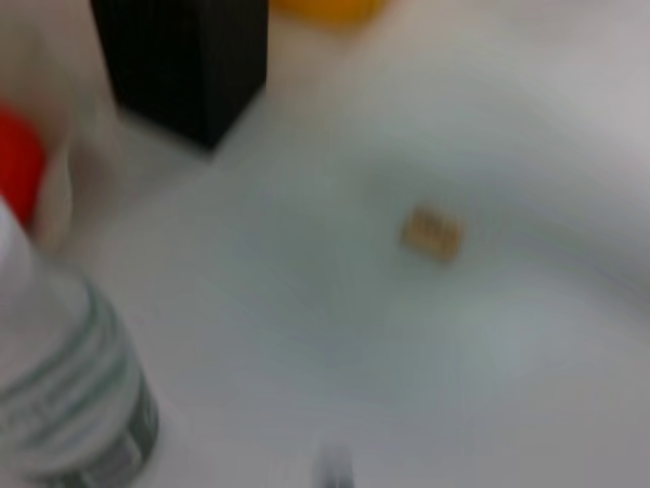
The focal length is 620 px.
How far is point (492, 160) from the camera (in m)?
0.391
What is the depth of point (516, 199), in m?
0.378
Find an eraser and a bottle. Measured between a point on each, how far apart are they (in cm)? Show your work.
Eraser: at (433, 231), depth ≈ 36.1 cm
Bottle: at (60, 385), depth ≈ 19.8 cm
Gap in the image plane ≈ 15.8 cm
Depth gap = 36.1 - 19.8 = 16.3 cm
Distance = sqrt(gap in the image plane^2 + depth gap^2) = sqrt(15.8^2 + 16.3^2) = 22.7 cm
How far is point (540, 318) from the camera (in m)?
0.339
